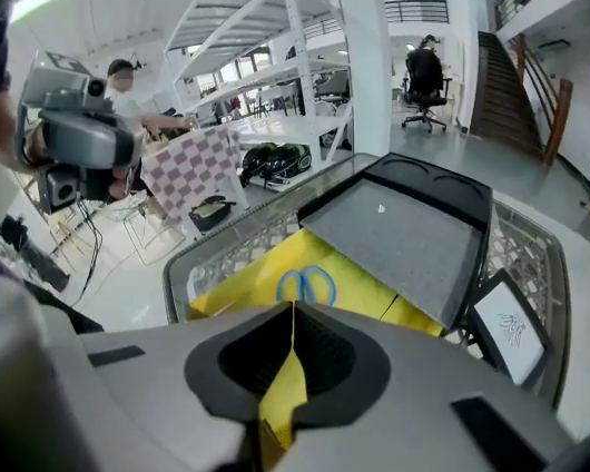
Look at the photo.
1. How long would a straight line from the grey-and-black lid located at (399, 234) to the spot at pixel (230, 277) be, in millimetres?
202
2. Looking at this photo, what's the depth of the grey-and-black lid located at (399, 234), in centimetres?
17.5
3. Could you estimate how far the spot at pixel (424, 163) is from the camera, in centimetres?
24.1
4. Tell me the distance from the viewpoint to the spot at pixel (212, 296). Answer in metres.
0.188
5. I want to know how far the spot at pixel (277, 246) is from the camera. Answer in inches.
8.5
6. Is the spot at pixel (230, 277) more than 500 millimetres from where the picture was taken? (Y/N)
N
